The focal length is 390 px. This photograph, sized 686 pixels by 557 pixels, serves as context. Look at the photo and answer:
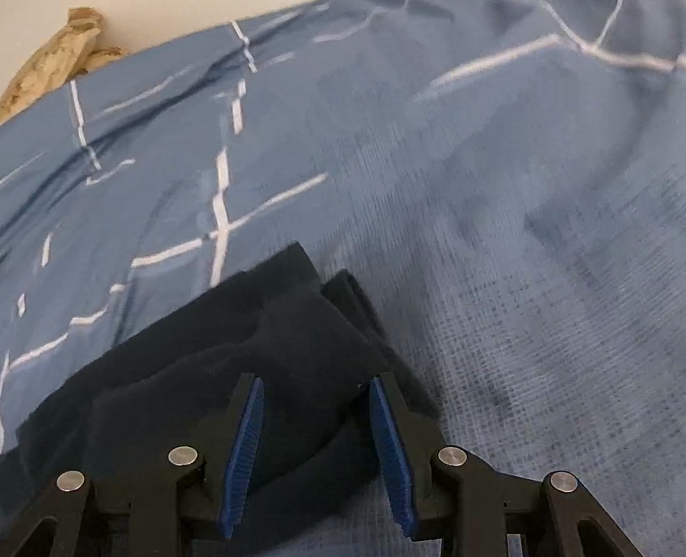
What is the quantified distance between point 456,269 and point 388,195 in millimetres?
65

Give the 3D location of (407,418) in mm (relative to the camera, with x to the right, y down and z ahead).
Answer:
(17, 36, 94)

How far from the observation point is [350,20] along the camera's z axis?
458 millimetres

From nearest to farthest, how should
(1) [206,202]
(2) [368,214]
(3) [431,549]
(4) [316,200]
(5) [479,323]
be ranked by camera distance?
1. (3) [431,549]
2. (5) [479,323]
3. (2) [368,214]
4. (4) [316,200]
5. (1) [206,202]

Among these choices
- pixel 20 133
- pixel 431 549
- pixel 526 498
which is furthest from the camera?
pixel 20 133

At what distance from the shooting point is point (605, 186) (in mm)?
140

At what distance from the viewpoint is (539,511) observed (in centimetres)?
6.4

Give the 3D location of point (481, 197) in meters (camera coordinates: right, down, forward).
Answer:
(0.065, -0.037, 0.170)

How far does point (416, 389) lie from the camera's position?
0.126 meters

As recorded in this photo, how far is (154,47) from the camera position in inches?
23.13

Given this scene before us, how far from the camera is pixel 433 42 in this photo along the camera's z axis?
11.64 inches

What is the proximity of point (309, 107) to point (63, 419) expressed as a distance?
0.299m

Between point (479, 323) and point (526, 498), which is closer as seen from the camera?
point (526, 498)

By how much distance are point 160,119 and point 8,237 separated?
1.329 feet

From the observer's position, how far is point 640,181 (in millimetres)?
130

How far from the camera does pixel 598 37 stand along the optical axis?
0.698 ft

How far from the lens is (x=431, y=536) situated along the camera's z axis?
0.067m

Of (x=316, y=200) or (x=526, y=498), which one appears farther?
(x=316, y=200)

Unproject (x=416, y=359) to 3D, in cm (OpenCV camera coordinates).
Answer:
(2.7, 3.0, 13.9)

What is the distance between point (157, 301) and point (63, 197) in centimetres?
47.4

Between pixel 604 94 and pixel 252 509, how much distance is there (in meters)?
0.272

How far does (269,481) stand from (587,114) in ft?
0.760

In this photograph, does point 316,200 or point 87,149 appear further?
point 87,149
